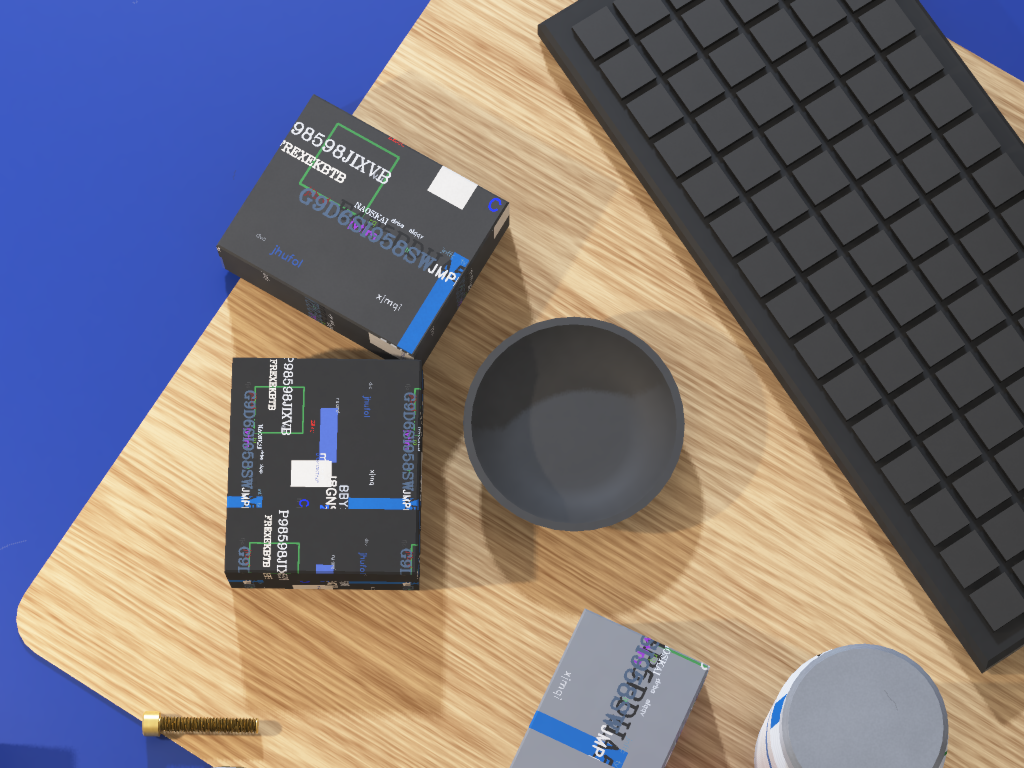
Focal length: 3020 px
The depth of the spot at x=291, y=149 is 114cm.
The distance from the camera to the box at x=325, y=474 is 111cm.
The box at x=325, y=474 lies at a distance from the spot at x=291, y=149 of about 13cm.
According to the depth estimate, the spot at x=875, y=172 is 115cm from the camera.
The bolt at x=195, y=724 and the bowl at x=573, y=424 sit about 18cm from each other.
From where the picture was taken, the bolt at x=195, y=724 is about 111cm away.
